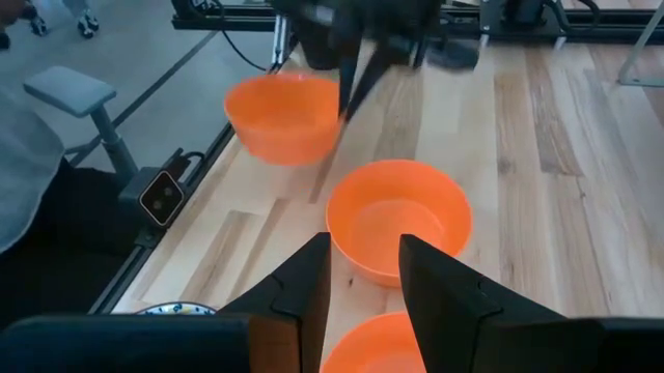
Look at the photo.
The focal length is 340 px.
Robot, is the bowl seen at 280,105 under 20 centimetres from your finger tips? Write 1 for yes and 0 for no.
0
